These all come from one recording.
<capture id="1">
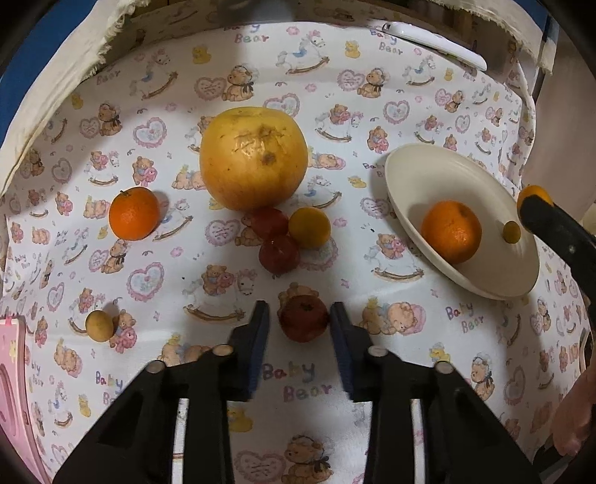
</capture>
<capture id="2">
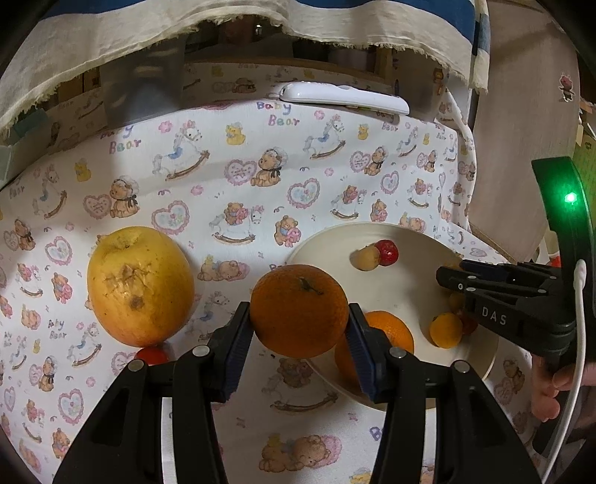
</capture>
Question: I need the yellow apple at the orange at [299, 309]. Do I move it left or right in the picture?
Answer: right

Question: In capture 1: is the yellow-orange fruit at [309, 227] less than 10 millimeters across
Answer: no

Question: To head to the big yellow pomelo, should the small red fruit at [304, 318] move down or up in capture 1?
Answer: up

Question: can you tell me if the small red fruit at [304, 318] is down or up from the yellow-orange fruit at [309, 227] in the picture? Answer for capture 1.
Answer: down

